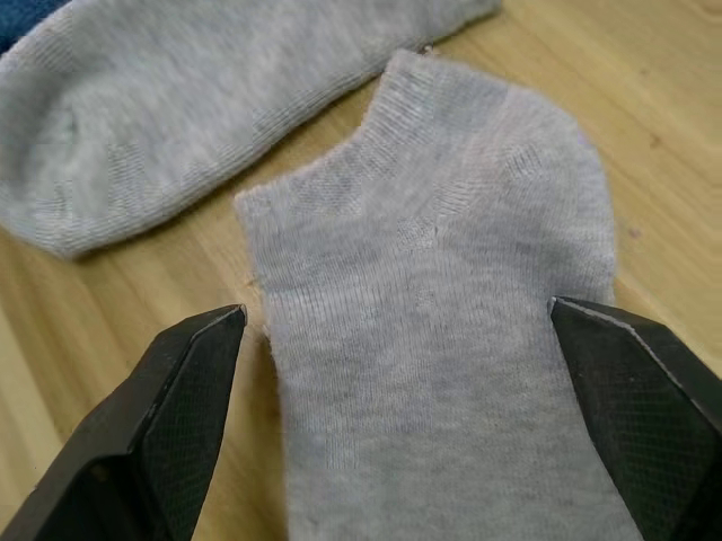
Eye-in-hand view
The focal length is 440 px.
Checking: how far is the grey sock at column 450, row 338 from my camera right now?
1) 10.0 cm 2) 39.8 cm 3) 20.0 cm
1
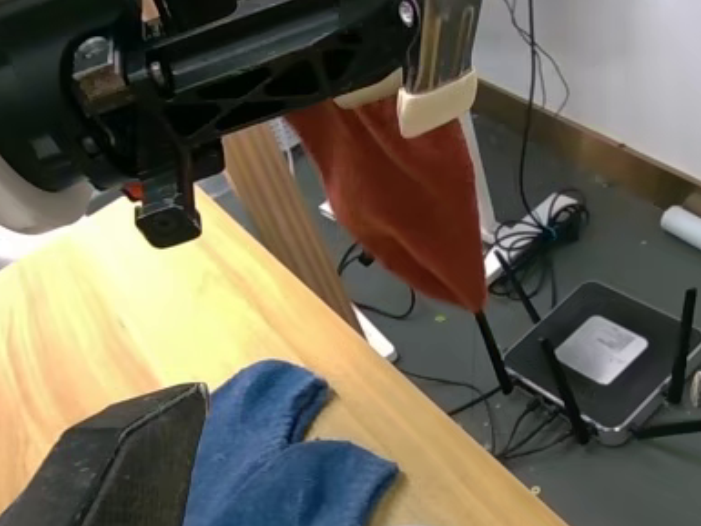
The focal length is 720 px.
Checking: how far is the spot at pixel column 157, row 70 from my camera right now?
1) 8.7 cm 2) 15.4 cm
2
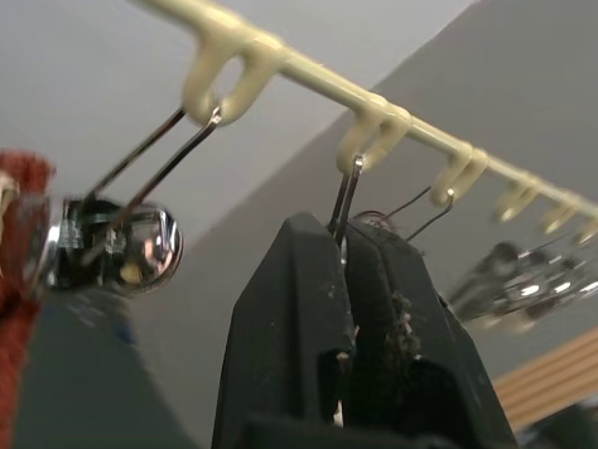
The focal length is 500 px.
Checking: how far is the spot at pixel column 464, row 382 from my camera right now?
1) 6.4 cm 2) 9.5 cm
1
